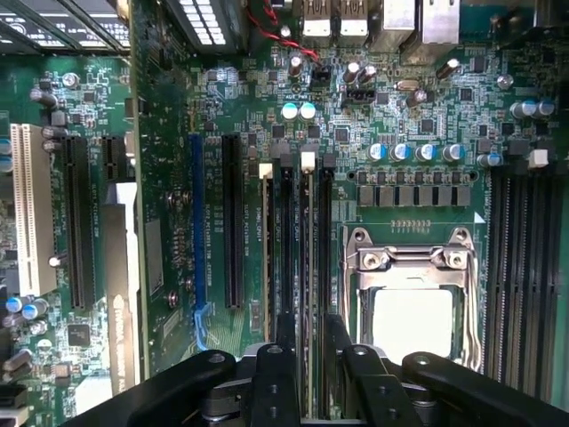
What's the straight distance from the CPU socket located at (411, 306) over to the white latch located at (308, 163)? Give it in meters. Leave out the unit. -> 0.094
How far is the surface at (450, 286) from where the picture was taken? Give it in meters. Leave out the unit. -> 0.189
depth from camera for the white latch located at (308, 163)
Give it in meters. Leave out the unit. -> 0.169
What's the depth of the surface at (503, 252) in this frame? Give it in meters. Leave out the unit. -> 0.191
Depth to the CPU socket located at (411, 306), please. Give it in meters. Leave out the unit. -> 0.186
